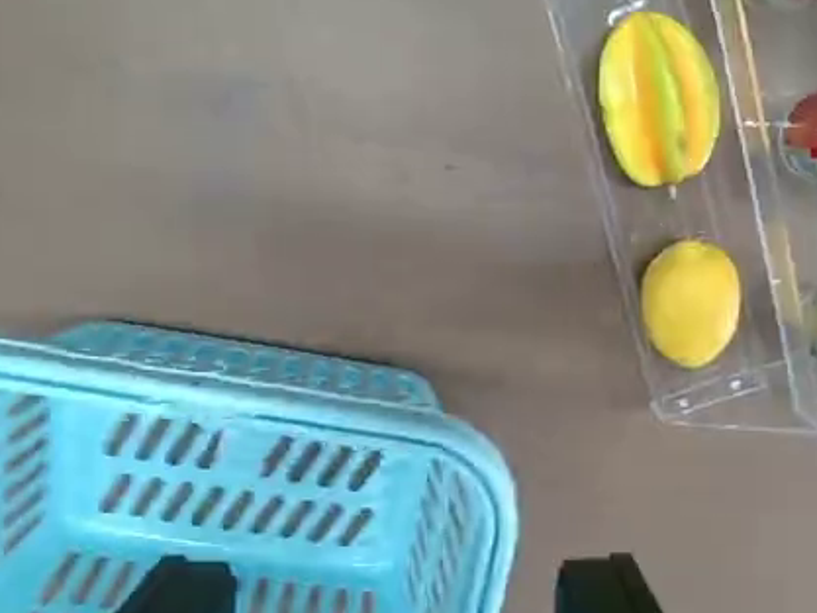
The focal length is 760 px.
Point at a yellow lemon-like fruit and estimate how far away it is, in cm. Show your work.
Location: (659, 79)
Edge pixels: (644, 9), (673, 183)
Apparent size = √((673 − 644)² + (183 − 9)²) = 176 px
True size ≈ 10.3 cm
Depth = focal length × true size / apparent size = 760 × 10.3 / 176 = 44.5 cm
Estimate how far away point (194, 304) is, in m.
0.517
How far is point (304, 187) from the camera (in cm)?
50.1
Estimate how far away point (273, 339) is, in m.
0.528
